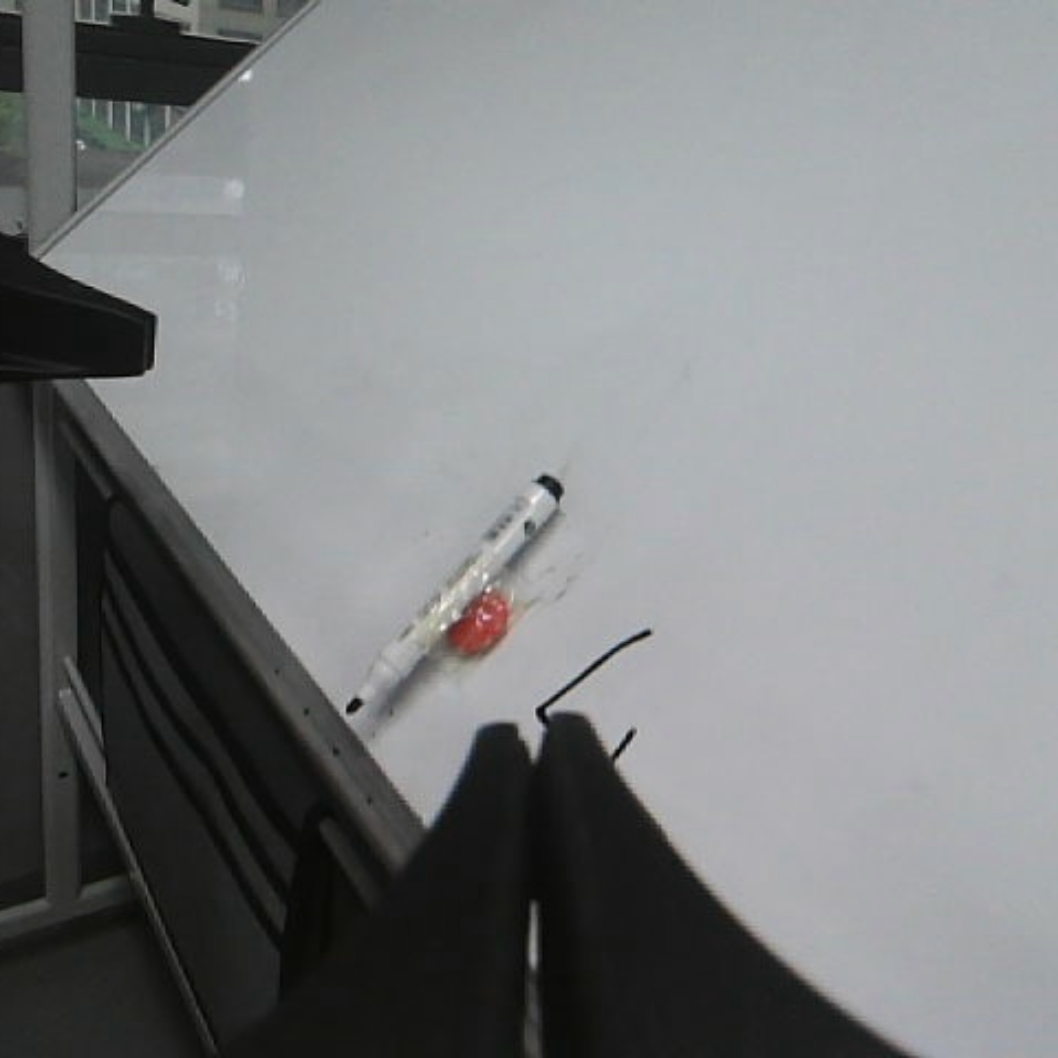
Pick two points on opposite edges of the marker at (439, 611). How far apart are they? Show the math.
True size ≈ 12.9 cm
Opposite edges: (348, 713), (556, 483)
Size in the image = √((556 - 348)² + (713 - 483)²) = 310 px
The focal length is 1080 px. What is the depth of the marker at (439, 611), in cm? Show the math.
Distance from the camera = focal length × true size / size in the image = 1080 × 12.9 / 310 = 44.9 cm
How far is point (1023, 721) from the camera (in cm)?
32.6
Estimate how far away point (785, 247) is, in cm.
48.3
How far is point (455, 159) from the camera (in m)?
0.661
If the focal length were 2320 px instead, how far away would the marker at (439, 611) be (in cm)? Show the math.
Distance from the camera = focal length × true size / size in the image = 2320 × 12.9 / 310 = 96.5 cm
